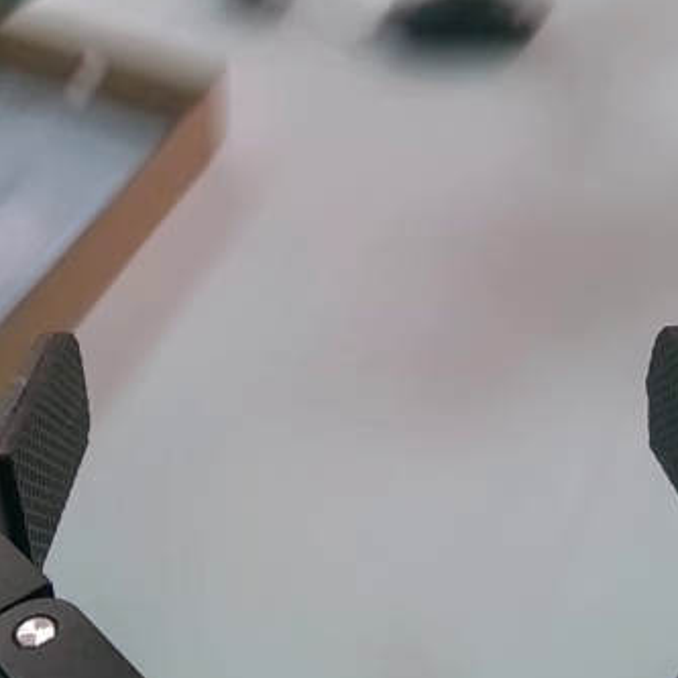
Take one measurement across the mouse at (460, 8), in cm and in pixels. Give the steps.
Physical span ≈ 11.1 cm
Opposite edges: (389, 8), (548, 8)
Apparent span = 548 - 389 = 159 px
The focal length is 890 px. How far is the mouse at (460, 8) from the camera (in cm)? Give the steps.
Distance from the camera = focal length * physical span / apparent span = 890 * 11.1 / 159 = 62.1 cm
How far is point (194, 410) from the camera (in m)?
0.383
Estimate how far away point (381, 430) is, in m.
0.379
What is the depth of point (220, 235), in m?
0.453
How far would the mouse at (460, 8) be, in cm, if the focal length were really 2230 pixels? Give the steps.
Distance from the camera = focal length * physical span / apparent span = 2230 * 11.1 / 159 = 155.7 cm
